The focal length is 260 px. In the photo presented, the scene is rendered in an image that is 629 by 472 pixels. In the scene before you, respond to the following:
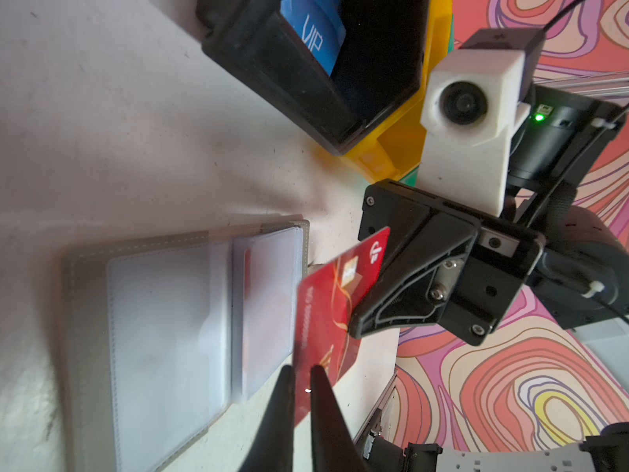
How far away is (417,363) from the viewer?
29.76 inches

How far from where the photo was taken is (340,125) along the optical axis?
169 mm

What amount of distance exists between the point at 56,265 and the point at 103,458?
0.071 m

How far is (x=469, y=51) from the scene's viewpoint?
0.385 ft

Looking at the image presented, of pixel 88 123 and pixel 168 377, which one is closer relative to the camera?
pixel 88 123

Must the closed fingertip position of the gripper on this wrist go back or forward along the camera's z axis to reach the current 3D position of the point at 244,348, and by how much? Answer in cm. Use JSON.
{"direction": "forward", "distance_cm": 5.9}

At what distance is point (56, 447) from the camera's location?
8.9 cm

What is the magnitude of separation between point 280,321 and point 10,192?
14.9 cm

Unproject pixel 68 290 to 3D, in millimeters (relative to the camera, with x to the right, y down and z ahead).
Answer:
(-83, 17, 85)

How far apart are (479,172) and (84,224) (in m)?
0.183

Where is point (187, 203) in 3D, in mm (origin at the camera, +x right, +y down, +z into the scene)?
(-60, -14, 121)

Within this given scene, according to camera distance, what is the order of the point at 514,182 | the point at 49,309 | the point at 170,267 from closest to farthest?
the point at 49,309, the point at 170,267, the point at 514,182

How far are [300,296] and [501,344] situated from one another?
785mm

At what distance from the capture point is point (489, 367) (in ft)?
2.235

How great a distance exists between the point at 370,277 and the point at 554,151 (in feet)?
0.550

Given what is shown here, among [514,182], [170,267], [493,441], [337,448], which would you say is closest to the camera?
[337,448]

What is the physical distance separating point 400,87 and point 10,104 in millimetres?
180

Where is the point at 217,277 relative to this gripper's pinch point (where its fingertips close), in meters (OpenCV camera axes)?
(-0.045, -0.030, 0.040)

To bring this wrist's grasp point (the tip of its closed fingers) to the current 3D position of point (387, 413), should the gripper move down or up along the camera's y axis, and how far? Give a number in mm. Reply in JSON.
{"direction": "down", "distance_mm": 374}

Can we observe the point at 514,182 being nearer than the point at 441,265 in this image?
No

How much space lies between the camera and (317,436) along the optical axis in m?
0.066

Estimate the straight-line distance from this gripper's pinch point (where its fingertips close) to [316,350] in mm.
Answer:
13

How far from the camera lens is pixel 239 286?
5.77 inches

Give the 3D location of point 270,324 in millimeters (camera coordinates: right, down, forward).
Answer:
(-30, 55, 177)

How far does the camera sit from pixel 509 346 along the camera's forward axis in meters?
0.669

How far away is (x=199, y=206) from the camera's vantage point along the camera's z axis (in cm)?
12.7

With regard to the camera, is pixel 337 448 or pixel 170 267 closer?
pixel 337 448
